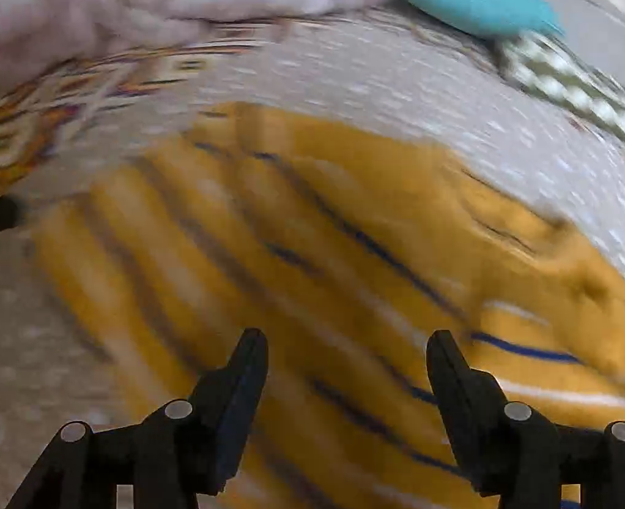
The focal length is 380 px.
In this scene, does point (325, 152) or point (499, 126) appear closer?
point (325, 152)

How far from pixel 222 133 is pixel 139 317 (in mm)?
147

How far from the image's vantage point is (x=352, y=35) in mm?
514

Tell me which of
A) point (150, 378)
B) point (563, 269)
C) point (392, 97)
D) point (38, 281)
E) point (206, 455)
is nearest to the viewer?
point (206, 455)

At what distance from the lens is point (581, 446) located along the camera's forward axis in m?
0.059

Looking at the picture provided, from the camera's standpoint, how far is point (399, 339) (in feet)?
0.564

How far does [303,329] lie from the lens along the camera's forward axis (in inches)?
6.98

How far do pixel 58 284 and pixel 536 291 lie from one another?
294 mm

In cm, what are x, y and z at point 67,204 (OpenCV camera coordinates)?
(-14.3, -2.7, 18.3)

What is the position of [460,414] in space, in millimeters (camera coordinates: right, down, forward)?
(34, 38, 78)

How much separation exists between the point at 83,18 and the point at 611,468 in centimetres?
54.4

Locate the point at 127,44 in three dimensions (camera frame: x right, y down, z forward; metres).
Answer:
(-0.251, -0.270, 0.396)

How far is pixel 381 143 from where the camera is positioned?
0.303 m

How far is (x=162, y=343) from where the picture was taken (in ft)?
0.558

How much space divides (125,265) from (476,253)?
0.701 ft

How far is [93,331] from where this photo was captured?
0.560 ft

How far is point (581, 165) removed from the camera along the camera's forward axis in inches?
15.42

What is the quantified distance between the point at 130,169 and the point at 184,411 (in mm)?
182

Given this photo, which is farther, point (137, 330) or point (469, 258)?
point (469, 258)

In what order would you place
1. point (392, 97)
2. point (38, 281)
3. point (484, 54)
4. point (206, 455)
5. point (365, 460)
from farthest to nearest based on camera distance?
point (484, 54) → point (392, 97) → point (38, 281) → point (365, 460) → point (206, 455)

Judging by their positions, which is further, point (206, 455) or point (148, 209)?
point (148, 209)

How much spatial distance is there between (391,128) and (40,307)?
1.093 feet

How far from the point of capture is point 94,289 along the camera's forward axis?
0.176 meters
